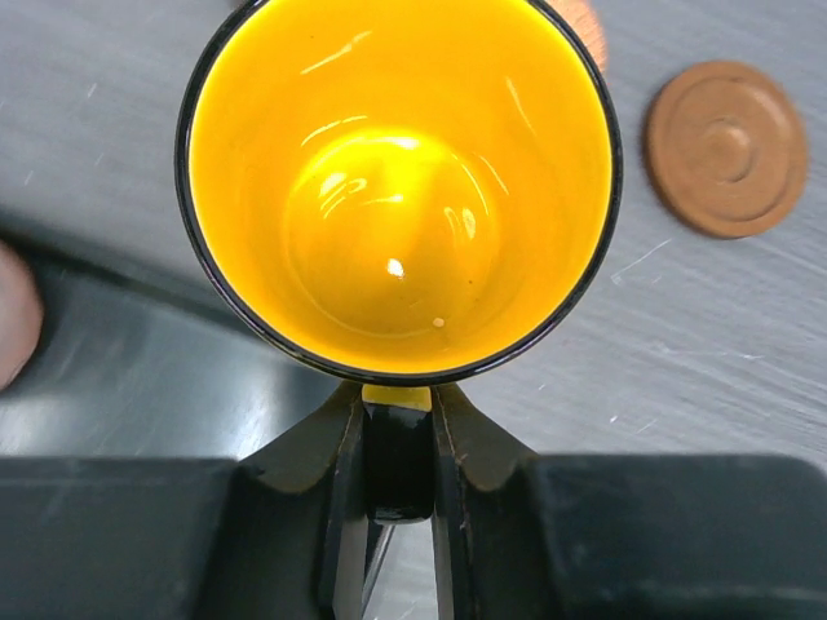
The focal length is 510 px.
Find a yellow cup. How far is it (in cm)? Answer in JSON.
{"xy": [397, 168], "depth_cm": 13.9}
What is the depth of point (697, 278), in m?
0.307
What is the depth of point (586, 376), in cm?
28.9
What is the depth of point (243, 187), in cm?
11.8
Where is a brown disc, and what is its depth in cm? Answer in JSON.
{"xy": [725, 132], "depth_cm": 30.9}
